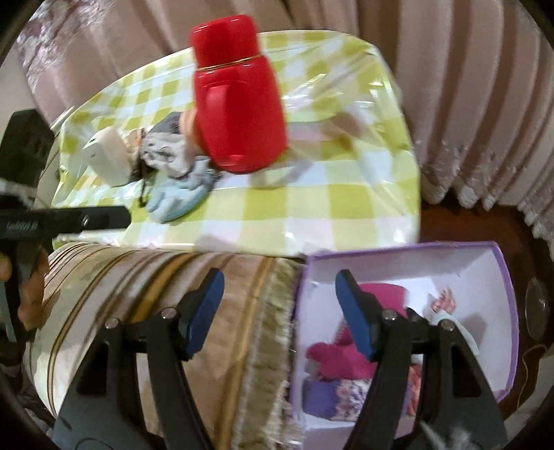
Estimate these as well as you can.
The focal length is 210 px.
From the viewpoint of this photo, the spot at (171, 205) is 27.3 centimeters away.
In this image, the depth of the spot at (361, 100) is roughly 30.4 centimeters.
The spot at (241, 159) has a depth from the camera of 29.3 centimeters.
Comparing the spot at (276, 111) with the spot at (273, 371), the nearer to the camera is the spot at (273, 371).
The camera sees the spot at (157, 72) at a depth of 51.2 centimeters.
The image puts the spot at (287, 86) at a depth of 43.7 centimeters.
